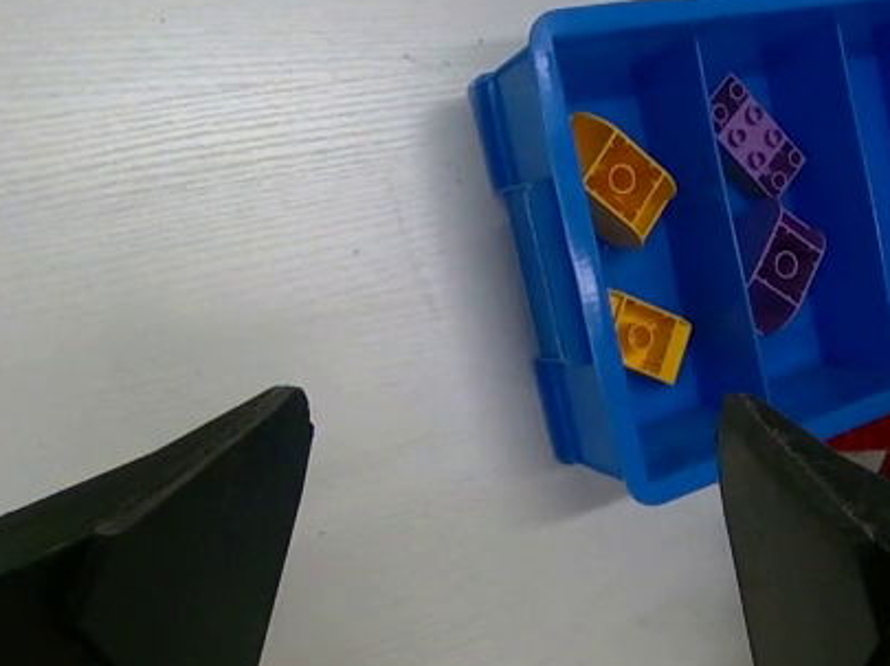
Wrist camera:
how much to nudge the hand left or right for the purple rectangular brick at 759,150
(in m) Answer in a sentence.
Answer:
The left-right offset of the purple rectangular brick at 759,150 with respect to the end effector is 0.11 m to the right.
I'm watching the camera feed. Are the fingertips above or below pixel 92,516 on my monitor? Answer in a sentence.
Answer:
The fingertips appear above pixel 92,516 in the image.
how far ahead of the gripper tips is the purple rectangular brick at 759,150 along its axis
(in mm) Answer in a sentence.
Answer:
Only counting the approach direction, the purple rectangular brick at 759,150 is forward of the fingertip plane by 259 mm.
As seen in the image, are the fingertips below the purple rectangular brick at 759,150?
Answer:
Yes.
